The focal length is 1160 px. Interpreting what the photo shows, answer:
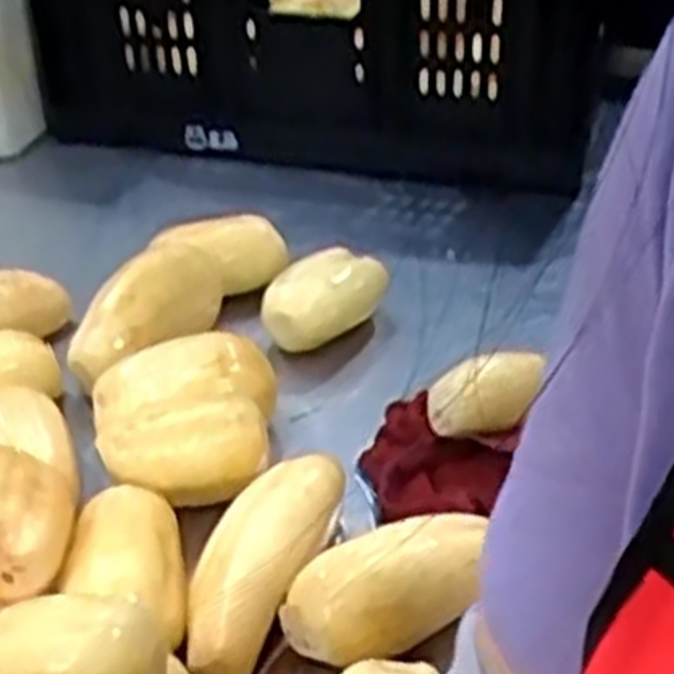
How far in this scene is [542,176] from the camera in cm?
124.8

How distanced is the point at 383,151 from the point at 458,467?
1.858 feet

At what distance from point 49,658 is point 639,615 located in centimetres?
36.6

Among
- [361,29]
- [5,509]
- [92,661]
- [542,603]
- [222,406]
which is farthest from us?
[361,29]

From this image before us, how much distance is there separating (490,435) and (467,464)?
0.026m

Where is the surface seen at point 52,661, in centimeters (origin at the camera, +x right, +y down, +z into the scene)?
(-13.6, 15.5, 54.7)

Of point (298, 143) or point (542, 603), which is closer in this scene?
point (542, 603)

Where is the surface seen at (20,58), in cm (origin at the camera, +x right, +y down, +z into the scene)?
(-34.6, -30.2, 132.0)

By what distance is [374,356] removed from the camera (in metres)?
1.014

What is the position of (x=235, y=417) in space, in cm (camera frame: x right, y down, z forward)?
(-7.0, 5.6, 79.9)

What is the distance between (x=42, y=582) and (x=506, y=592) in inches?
15.83

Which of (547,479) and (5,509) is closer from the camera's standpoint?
(547,479)

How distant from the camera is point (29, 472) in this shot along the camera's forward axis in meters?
0.713

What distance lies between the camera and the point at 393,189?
1264 millimetres

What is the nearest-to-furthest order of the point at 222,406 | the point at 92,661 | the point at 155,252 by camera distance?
the point at 92,661
the point at 222,406
the point at 155,252

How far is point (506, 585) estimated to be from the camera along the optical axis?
0.349 meters

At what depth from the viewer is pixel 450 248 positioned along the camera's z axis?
1196 millimetres

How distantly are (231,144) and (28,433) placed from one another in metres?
0.572

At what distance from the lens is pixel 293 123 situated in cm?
137.7

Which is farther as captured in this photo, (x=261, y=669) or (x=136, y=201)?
(x=136, y=201)

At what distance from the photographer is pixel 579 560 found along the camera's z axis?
0.314m

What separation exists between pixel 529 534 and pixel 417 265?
0.830 metres

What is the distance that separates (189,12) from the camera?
52.46 inches
